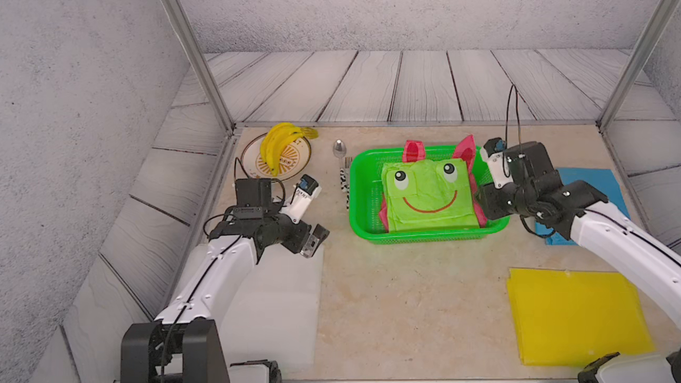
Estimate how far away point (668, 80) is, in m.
0.982
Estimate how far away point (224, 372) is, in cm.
45.3
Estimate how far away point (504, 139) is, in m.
0.751
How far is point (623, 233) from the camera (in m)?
0.518
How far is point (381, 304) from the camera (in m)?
0.879
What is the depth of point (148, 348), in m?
0.416
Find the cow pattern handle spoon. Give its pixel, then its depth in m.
(340, 149), 1.159 m
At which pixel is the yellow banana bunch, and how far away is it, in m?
(280, 135), 1.123 m
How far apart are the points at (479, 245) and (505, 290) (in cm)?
11.9
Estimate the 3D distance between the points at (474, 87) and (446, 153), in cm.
25.1
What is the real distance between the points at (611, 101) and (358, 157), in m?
0.776
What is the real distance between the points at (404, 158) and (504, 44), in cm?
40.6
